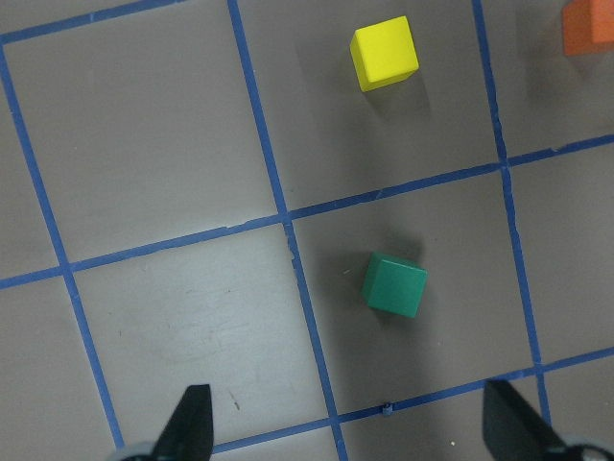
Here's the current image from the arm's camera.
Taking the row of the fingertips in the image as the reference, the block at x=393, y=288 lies above it.
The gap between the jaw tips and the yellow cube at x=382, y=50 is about 342 mm.
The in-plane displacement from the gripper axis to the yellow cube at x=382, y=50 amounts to 53 mm to the right and 196 mm up.
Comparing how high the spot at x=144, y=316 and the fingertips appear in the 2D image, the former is higher.
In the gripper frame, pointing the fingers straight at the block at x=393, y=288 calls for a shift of 69 mm to the right and 30 mm down.
